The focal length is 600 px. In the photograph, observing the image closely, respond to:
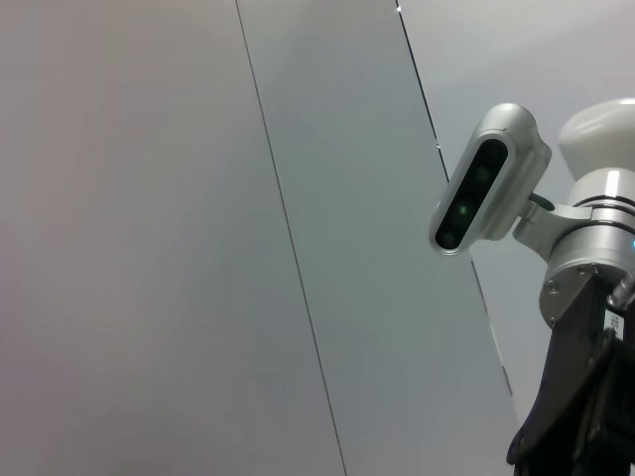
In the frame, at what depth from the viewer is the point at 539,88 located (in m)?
0.868

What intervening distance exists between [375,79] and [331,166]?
21.5 cm

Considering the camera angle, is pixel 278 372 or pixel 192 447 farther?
pixel 278 372

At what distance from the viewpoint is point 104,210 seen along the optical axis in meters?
0.492

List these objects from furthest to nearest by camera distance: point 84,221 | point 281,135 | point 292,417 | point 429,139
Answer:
point 429,139 → point 281,135 → point 292,417 → point 84,221

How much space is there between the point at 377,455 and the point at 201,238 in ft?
0.984

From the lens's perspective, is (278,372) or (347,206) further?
(347,206)

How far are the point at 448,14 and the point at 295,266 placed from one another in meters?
0.547

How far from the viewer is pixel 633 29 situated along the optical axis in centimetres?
78.5

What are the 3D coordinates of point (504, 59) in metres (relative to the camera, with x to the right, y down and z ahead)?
(0.285, -0.267, 0.899)

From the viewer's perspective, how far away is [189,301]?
0.525 meters

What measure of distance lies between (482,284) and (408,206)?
0.645 feet

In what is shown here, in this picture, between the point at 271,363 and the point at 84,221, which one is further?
the point at 271,363

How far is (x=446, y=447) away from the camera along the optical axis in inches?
29.23

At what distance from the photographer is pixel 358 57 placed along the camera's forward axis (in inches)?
34.44

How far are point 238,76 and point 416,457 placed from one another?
474 millimetres

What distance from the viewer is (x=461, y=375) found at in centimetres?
82.1

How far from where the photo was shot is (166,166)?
0.554m

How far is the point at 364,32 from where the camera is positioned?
907mm

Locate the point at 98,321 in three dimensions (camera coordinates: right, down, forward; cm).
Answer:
(-16.0, 6.1, 45.9)

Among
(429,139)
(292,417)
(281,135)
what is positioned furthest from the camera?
(429,139)

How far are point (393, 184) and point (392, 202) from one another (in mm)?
31

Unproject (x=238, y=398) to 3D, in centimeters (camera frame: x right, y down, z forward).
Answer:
(-6.4, 13.9, 53.3)
